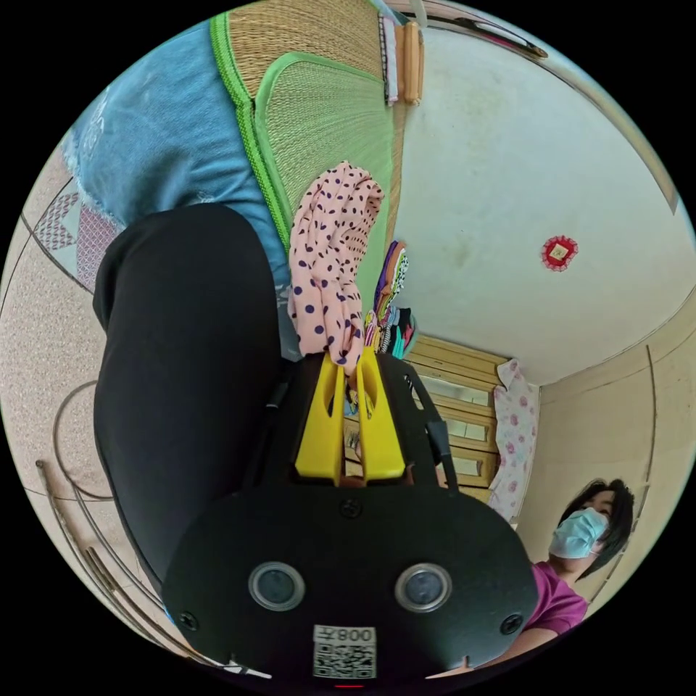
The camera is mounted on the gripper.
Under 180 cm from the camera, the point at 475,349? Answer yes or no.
no
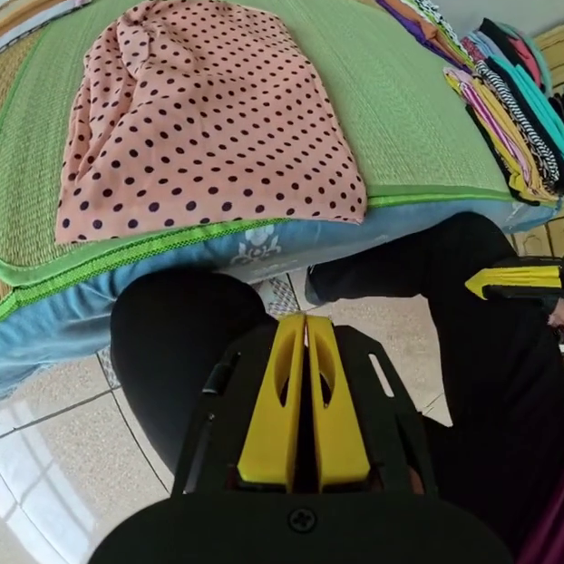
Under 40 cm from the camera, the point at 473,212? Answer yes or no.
no
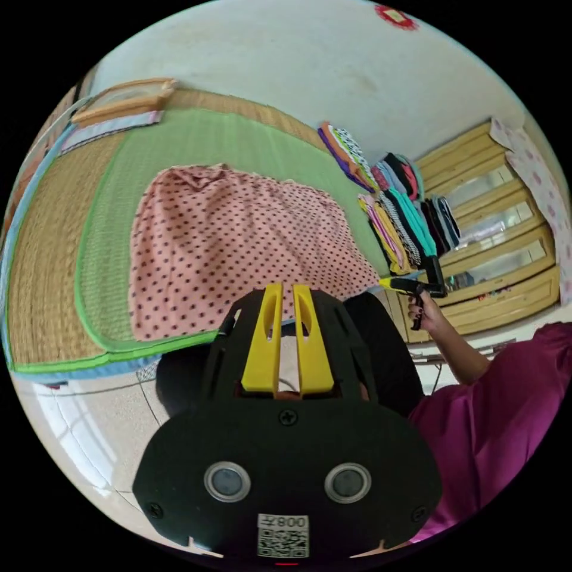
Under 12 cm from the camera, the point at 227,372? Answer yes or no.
yes
